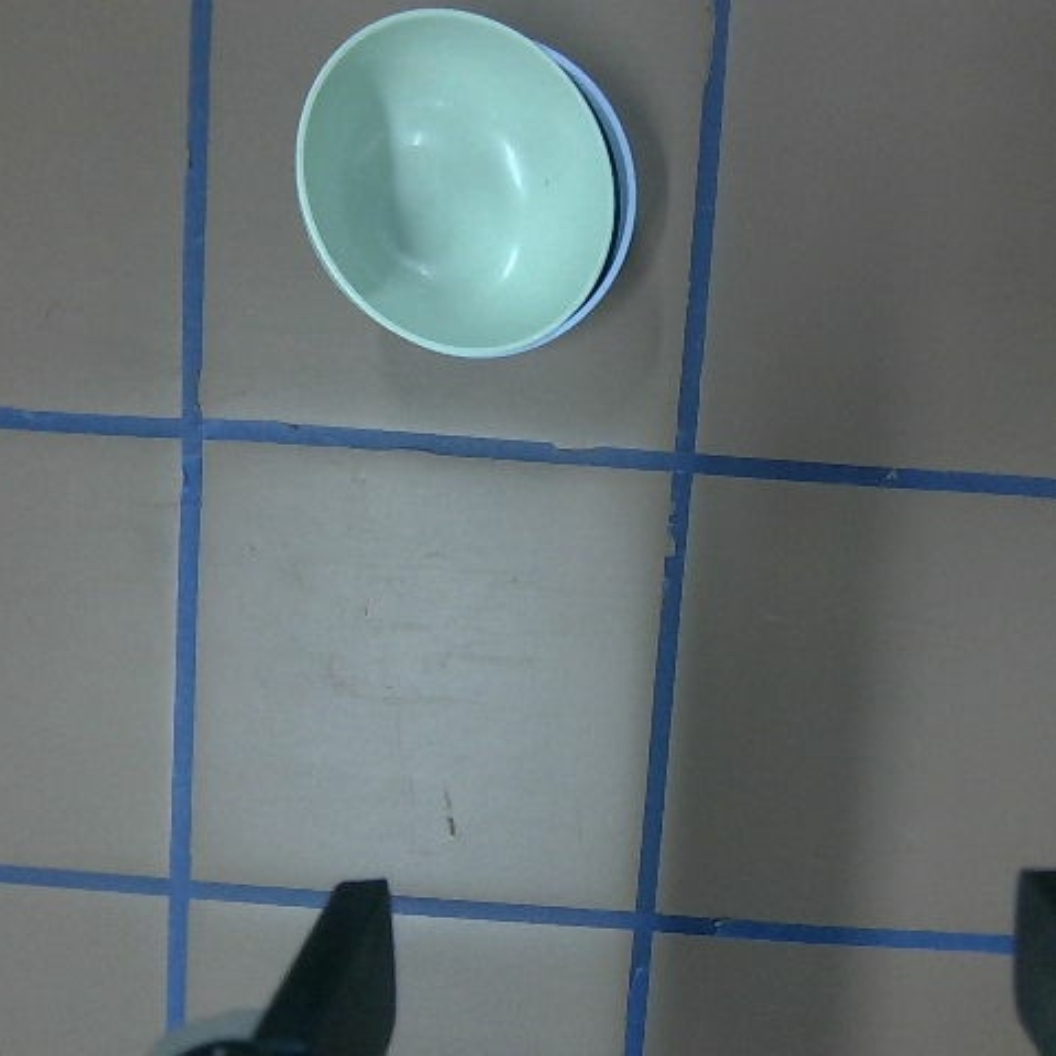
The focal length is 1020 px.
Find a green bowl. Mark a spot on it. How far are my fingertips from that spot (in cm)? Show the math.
Where the fingertips would meet: pixel (696, 898), depth: about 16.0 cm
Green bowl: pixel (458, 196), depth: about 47.5 cm
Forward = object depth - fingertip depth = 47.5 - 16.0 = 31.5 cm
Right of the fingertips: about -8.6 cm
Down from the fingertips: about -21.3 cm
Straight-line distance = sqrt(forward^2 + right^2 + down^2) = sqrt(31.5^2 + (-8.6)^2 + (-21.3)^2) = 39.0 cm
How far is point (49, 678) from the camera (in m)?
0.517
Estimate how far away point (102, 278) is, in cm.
49.2
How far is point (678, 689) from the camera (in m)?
0.516
